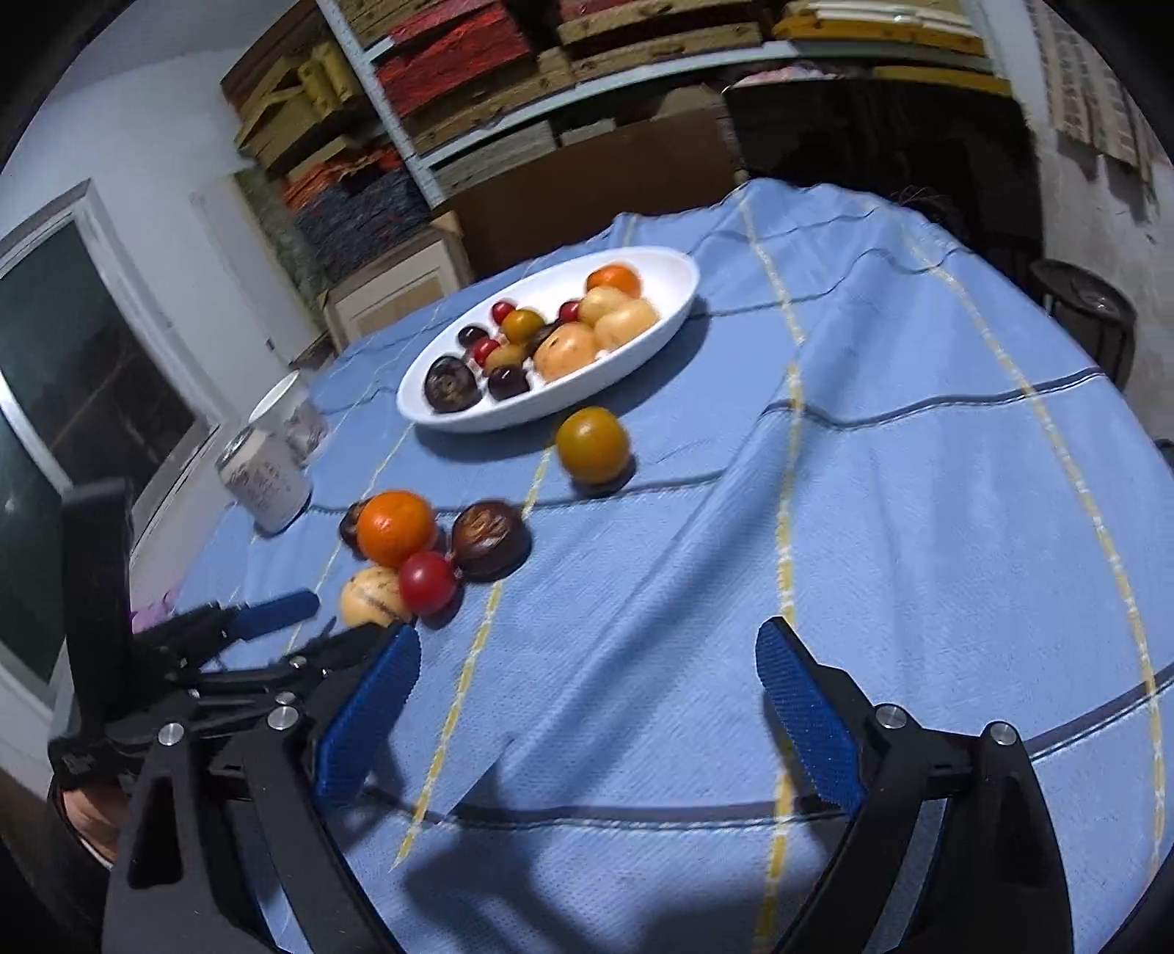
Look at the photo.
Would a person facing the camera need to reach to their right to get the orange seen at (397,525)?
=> Yes
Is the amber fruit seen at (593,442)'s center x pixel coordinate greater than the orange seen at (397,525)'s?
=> Yes
